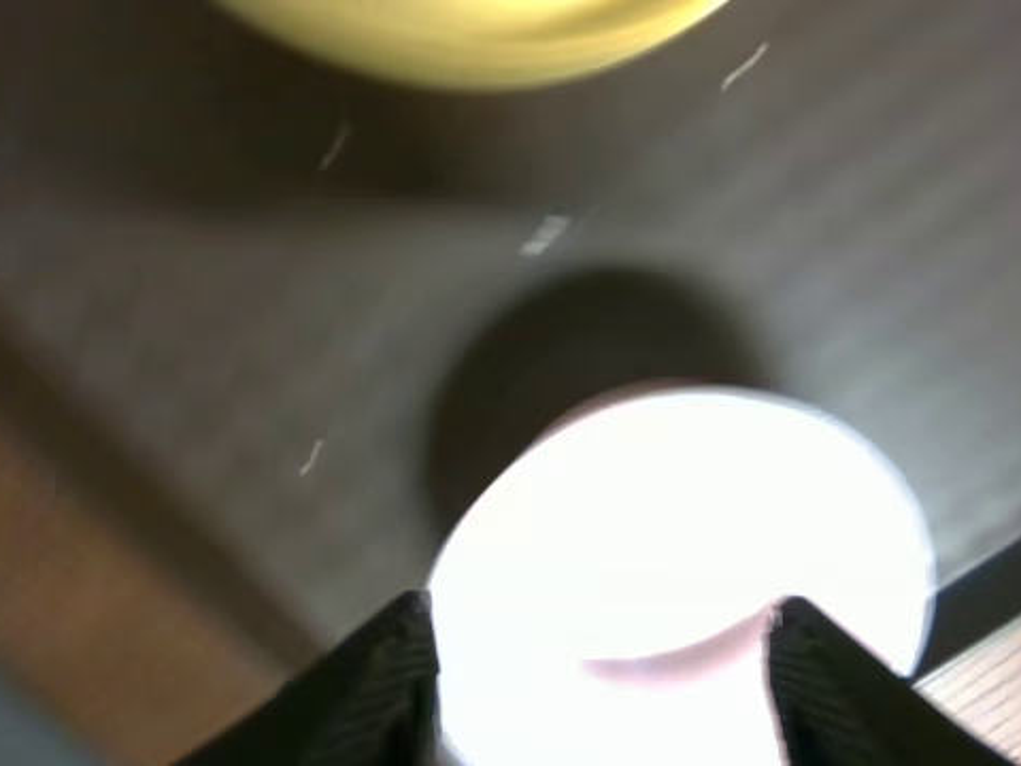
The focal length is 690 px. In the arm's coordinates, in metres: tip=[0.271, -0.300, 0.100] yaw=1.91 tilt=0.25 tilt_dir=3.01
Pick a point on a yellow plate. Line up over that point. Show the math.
Yellow plate: at (441, 43)
Where the gripper would land: (559, 419)
Gap right in the image: about -0.027 m
Gap up in the image: about 0.093 m
Image right, in the arm's axes = (cos(yaw), sin(yaw)) = (cos(1.91), sin(1.91)) = (-0.333, 0.943)
Image up, in the arm's axes = (-sin(yaw), cos(yaw)) = (-0.943, -0.333)
Move = gap right * image right + gap up * image up = -0.027 * (-0.333, 0.943) + 0.093 * (-0.943, -0.333) = (-0.079, -0.056) m
New position = tip + move = (0.271, -0.300) + (-0.079, -0.056) = (0.192, -0.356) m
Length of the move = sqrt((-0.079)^2 + (-0.056)^2) = 0.097 m
Lined up to begin with (within 0.02 m)? 0.097 >= 0.02, so no
